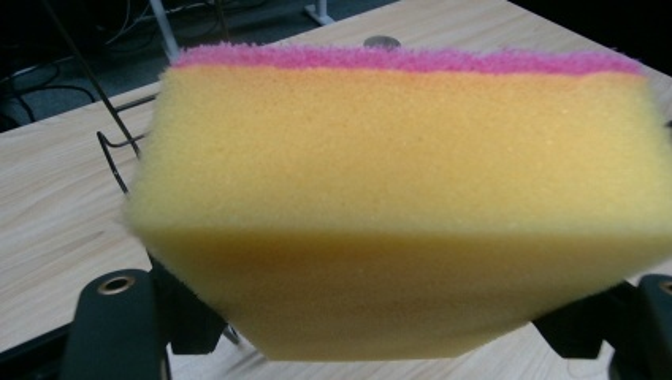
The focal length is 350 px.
Query: What distance is the surface at (184,307) from the camera at?
A) 15.2 cm B) 7.8 cm
Result: B) 7.8 cm
Query: From the camera's point of view, which is nearer: the surface at (620,325) or the surface at (84,132)?
A) the surface at (620,325) B) the surface at (84,132)
Result: A) the surface at (620,325)
Query: At what distance from the camera does the surface at (373,21) appear?
A) 49.8 cm B) 20.7 cm C) 32.1 cm
Result: A) 49.8 cm
Query: Need to know the nearer one: the surface at (493,347) or the surface at (190,24).
A) the surface at (190,24) B) the surface at (493,347)
Result: B) the surface at (493,347)
